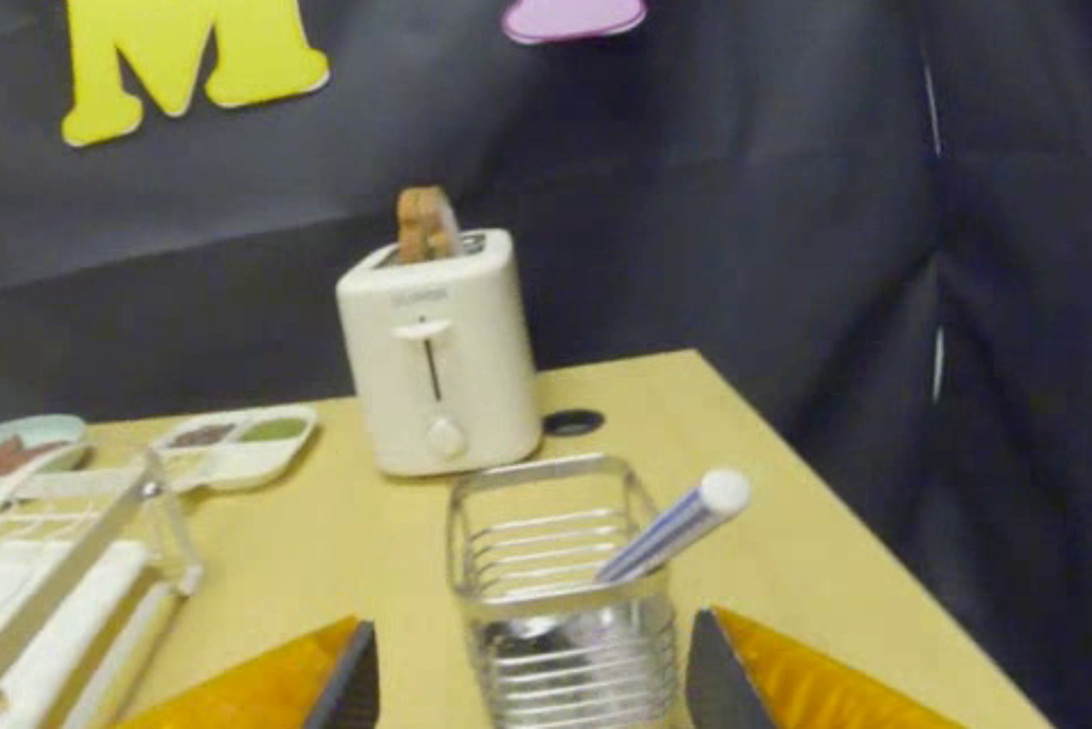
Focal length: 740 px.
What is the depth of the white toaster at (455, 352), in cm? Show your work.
Real span ≈ 12.3 cm
Edge pixels: (351, 370), (527, 340)
Span in the image = √((527 − 351)² + (370 − 340)²) = 179 px
Depth = focal length × real span / span in the image = 740 × 12.3 / 179 = 50.8 cm
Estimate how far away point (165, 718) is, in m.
0.095
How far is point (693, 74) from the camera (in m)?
0.785
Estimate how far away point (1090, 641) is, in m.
0.562
